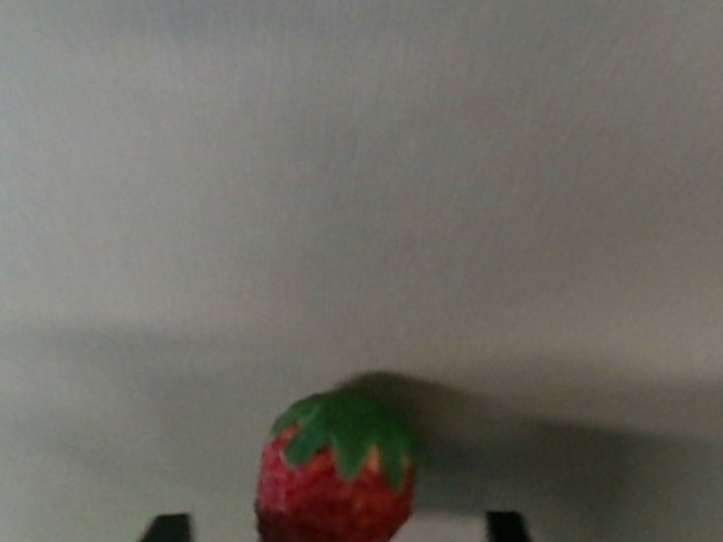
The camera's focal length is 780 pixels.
depth of the green leafy cap at pixel x=341, y=423
Give it in centimetres. Digits only.

14.4

depth of the point at x=307, y=239
Give it in centimetres. Digits only.

14.2

depth of the point at x=643, y=221
Give it in centimetres. Digits only.

11.5

